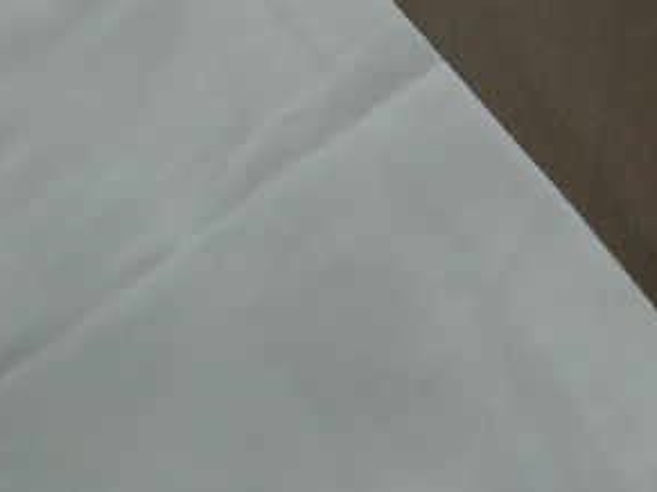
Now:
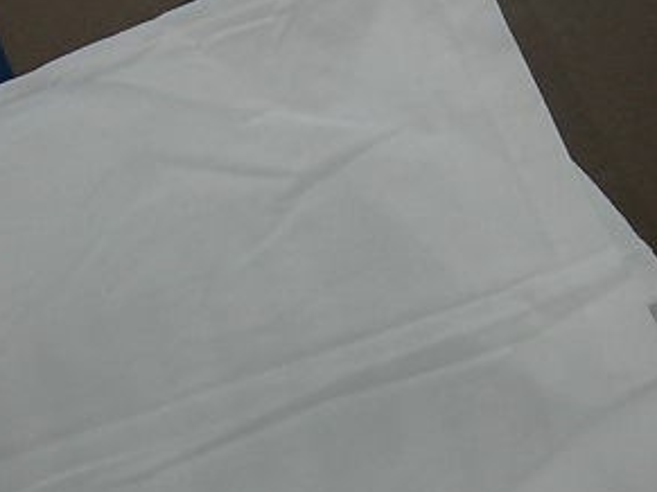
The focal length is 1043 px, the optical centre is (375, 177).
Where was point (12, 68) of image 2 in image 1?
out of view
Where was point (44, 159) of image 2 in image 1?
out of view
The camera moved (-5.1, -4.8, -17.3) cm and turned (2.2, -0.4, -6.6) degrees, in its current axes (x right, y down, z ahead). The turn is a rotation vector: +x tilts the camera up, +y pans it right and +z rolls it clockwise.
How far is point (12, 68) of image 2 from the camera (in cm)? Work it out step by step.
Same point in image 1: out of view, so can't triangulate
Depth ≈ 45.6 cm
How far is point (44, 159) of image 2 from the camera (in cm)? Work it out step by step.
Same point in image 1: out of view, so can't triangulate
Depth ≈ 43.5 cm
